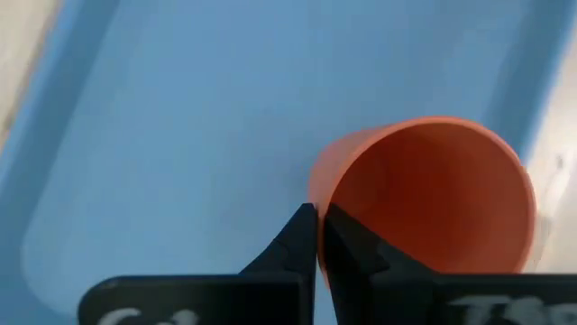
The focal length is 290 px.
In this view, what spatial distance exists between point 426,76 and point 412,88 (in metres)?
0.01

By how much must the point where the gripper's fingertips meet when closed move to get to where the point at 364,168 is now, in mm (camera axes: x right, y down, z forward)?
(36, -17, 76)

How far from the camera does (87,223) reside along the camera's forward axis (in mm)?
205

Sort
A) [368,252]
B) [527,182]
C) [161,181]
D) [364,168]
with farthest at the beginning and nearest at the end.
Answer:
1. [161,181]
2. [364,168]
3. [527,182]
4. [368,252]

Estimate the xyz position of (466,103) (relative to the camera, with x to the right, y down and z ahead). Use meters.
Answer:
(0.140, -0.050, 0.231)

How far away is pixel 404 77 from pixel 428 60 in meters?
0.02

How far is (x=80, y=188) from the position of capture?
0.671 feet

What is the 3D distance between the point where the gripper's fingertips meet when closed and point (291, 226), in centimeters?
2.7

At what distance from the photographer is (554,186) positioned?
241 millimetres

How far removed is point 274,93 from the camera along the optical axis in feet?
0.71

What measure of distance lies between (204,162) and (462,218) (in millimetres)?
164

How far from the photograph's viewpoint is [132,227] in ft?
0.68

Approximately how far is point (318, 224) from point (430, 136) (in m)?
0.07

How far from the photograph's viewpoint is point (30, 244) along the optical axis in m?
0.20

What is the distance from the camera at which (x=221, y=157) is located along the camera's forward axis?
0.701 ft

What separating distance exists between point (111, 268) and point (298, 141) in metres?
0.16

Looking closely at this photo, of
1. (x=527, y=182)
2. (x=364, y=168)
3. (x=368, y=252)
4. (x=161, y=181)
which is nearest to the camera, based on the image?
(x=368, y=252)

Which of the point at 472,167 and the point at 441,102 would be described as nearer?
the point at 472,167

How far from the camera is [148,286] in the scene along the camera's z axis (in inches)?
1.39

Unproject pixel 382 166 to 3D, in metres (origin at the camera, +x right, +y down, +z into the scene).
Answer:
(0.057, 0.000, 0.183)

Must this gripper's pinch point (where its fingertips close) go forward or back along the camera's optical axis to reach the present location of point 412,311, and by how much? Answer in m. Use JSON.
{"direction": "back", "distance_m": 0.067}

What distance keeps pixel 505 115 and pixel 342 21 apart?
0.15 meters

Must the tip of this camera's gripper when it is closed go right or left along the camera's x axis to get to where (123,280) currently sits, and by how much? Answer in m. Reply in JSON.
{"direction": "left", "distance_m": 0.031}

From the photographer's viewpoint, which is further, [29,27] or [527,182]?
[29,27]

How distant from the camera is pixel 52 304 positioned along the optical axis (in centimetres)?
20.4

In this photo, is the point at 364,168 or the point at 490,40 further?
the point at 490,40

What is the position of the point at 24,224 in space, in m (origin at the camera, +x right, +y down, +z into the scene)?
(-0.185, 0.041, 0.201)
